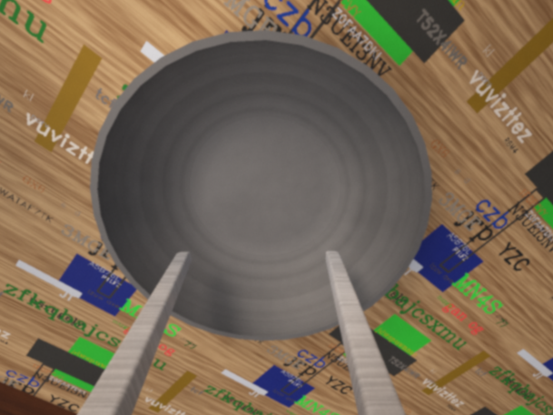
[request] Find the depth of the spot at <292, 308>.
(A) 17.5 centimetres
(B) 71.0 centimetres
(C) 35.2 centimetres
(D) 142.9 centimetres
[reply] (A)
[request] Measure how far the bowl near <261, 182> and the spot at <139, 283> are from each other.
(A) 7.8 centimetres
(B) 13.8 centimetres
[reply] (A)
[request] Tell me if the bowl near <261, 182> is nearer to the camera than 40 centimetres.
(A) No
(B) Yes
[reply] (B)
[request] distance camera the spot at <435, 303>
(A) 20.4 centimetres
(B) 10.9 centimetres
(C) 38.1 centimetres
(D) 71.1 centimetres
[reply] (A)
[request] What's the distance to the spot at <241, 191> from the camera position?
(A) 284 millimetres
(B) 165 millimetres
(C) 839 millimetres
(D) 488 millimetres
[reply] (B)
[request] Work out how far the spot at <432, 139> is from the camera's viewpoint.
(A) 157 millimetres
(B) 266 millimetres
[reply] (A)
